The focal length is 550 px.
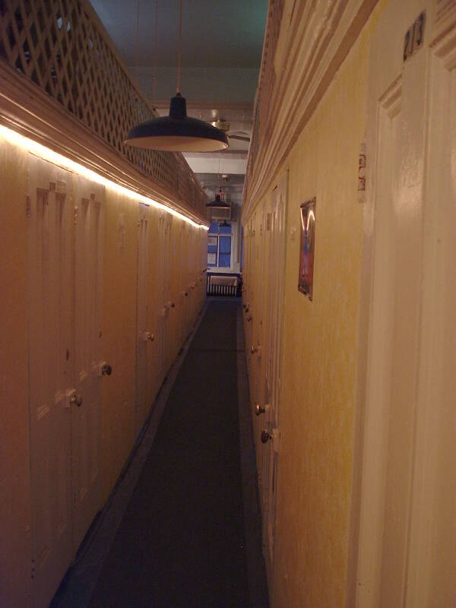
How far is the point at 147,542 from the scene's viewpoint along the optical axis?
3.78 metres

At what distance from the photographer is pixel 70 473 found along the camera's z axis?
3.24 metres

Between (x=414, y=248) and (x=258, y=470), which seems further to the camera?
(x=258, y=470)

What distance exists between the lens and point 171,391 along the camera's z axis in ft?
25.0

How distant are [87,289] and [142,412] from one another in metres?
2.68

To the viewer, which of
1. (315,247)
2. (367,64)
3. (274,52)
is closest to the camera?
(367,64)

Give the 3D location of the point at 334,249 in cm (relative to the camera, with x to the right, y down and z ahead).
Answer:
(28, -14, 145)

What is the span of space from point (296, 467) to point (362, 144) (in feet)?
4.68

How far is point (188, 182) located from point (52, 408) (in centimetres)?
759

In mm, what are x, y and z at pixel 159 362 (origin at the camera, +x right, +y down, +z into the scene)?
(-918, 795, 7371)

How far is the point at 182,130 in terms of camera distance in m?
2.67

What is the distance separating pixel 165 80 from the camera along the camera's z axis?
7.01 m

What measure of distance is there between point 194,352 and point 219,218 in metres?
12.9

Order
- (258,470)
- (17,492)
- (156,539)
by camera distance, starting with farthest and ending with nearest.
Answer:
1. (258,470)
2. (156,539)
3. (17,492)

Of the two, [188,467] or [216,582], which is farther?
[188,467]

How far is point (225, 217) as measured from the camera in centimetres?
2212

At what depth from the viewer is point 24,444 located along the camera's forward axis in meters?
2.40

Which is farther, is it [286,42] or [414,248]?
[286,42]

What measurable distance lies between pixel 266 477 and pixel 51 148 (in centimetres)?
253

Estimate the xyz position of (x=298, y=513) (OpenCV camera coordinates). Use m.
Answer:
(0.26, 0.78, 2.04)

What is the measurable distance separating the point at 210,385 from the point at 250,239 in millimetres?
3283

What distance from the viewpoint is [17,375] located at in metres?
2.29

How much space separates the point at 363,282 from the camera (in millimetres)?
1060
